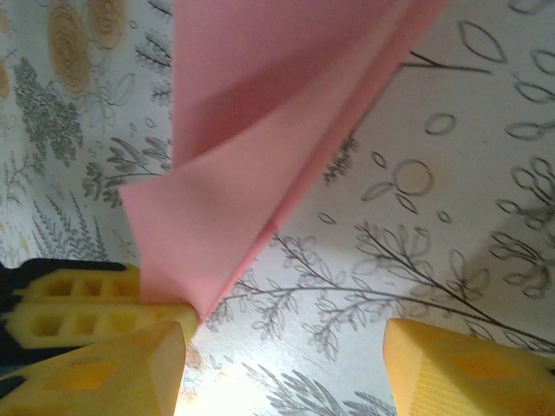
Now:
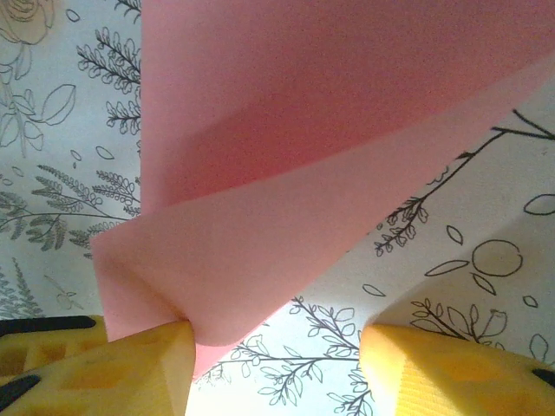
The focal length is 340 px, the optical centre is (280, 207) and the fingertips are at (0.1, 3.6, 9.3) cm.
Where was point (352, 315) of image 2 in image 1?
[313, 244]
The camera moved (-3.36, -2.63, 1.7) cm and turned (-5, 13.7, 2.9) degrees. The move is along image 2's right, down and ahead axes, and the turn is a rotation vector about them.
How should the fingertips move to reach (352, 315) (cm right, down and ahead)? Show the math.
Same point in image 1: (313, 244)
Lens distortion: small
With the camera's turn undone = (313, 244) rotated by (5, -13.7, -2.9) degrees = (232, 215)
Shift in x = 232 - 352 = -120 px
Pixels from centre = 232 - 280 = -48 px
Depth = (focal length × move right - pixels from centre × move ahead) / shift = (340 × (-3.36) - (-48) × 1.7) / (-120) = (-1142.4 - (-81.6)) / (-120) = -1060.8 / (-120) = 8.8 cm
Right of the camera = (x - centre x) × depth / focal length = (352 - 280) × 8.8 / 340 = 1.9 cm
Down from the camera = (y - centre y) × depth / focal length = (315 - 207) × 8.8 / 340 = 2.8 cm
From the fingertips = (right, down, depth) - fingertips = (1.9, 2.8, 8.8) - (0.1, 3.6, 9.3) = (1.8, -0.8, -0.5) cm
Between the fingers? yes
